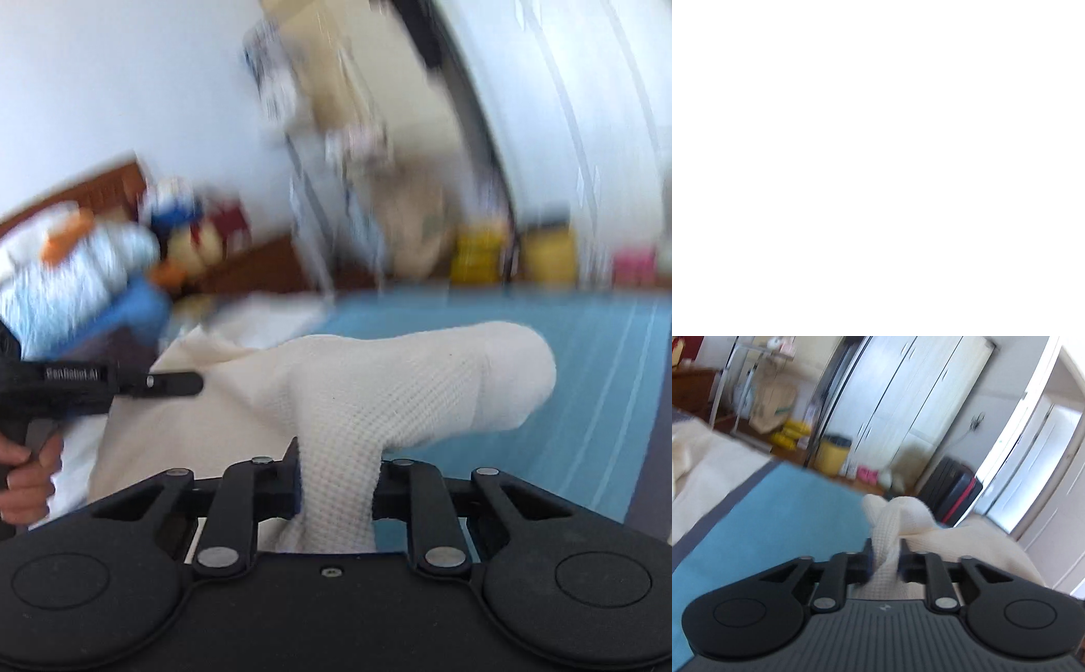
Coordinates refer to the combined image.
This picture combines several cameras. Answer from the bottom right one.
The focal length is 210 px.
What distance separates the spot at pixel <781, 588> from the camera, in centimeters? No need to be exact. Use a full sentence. The z-distance from the camera to the spot at pixel <781, 588> is 7 cm.
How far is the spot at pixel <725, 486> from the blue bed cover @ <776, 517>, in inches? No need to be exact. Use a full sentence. Measured in 3D, the distance from the spot at pixel <725, 486> to the blue bed cover @ <776, 517> is 5 in.
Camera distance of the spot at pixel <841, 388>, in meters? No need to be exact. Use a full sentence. Seen from the camera, the spot at pixel <841, 388> lies at a depth of 1.37 m.
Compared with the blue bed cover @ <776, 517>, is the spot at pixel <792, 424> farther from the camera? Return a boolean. True
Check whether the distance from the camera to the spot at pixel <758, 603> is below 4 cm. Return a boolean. False
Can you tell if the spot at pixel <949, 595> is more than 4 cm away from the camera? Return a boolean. True
